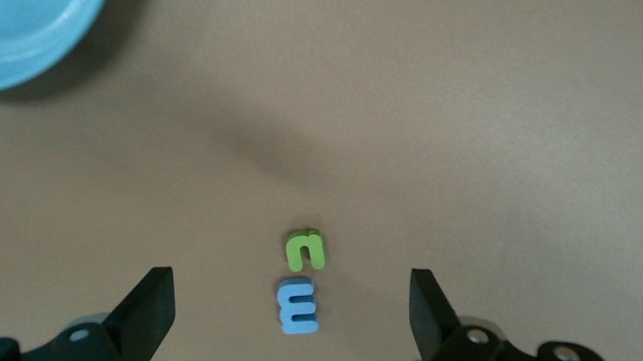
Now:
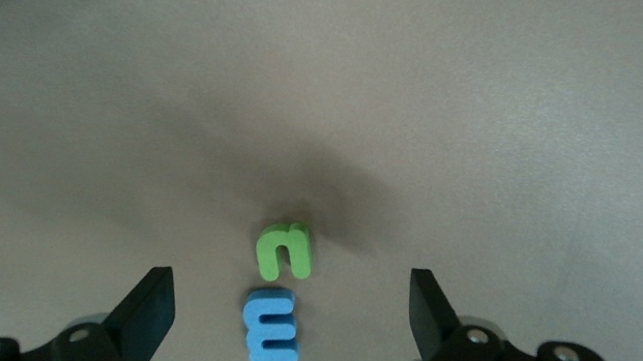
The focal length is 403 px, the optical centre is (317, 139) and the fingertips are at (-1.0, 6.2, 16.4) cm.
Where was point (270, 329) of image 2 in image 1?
[297, 307]
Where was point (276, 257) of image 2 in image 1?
[300, 254]
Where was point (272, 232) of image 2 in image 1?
[297, 236]
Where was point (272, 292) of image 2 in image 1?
[298, 279]
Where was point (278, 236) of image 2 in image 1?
[301, 239]
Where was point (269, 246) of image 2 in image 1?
[295, 247]
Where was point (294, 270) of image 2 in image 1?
[313, 263]
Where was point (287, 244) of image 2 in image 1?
[307, 245]
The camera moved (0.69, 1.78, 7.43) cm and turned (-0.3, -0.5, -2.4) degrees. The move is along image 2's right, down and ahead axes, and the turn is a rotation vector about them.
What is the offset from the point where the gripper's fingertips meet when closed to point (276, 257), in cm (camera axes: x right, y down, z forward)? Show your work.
In image 1: (300, 254)
Lens distortion: small
With the camera's turn undone = (300, 254) rotated by (0.3, 0.5, 2.4) degrees = (299, 251)
Parallax in x = 299 - 276 = 23 px
Pixels from centre = 299 - 317 = -18 px
Depth = (focal length * move right - pixels from centre * move ahead) / parallax = (403 * 0.69 - (-18) * 7.43) / 23 = (278.07 - (-133.74)) / 23 = 411.81 / 23 = 17.9 cm
Right of the camera = (x - centre x) * depth / focal length = (276 - 317) * 17.9 / 403 = -1.8 cm
Down from the camera = (y - centre y) * depth / focal length = (257 - 139) * 17.9 / 403 = 5.2 cm
Offset = (right, down, depth) - fingertips = (-1.8, 5.2, 17.9) - (-1.0, 6.2, 16.4) = (-0.8, -1.0, 1.5) cm
Between the fingers? no
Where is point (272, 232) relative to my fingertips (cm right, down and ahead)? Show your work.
In image 1: (297, 236)
Lens distortion: small
With the camera's turn undone = (297, 236) rotated by (0.3, 0.5, 2.4) degrees = (297, 233)
Parallax in x = 297 - 272 = 25 px
Pixels from centre = 297 - 317 = -20 px
Depth = (focal length * move right - pixels from centre * move ahead) / parallax = (403 * 0.69 - (-20) * 7.43) / 25 = (278.07 - (-148.6)) / 25 = 426.67 / 25 = 17.1 cm
Right of the camera = (x - centre x) * depth / focal length = (272 - 317) * 17.1 / 403 = -1.9 cm
Down from the camera = (y - centre y) * depth / focal length = (232 - 139) * 17.1 / 403 = 3.9 cm
Offset = (right, down, depth) - fingertips = (-1.9, 3.9, 17.1) - (-1.0, 6.2, 16.4) = (-0.9, -2.3, 0.7) cm
Between the fingers? no
